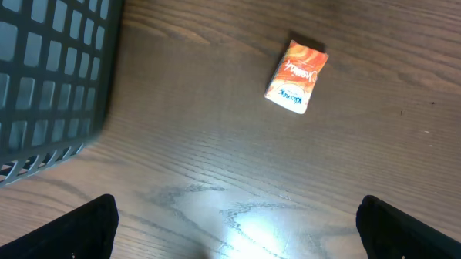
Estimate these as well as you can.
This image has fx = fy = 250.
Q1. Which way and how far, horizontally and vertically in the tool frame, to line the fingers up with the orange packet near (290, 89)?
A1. right by 2.4 in, down by 0.9 in

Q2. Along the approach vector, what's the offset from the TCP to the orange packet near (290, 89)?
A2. 8.0 in

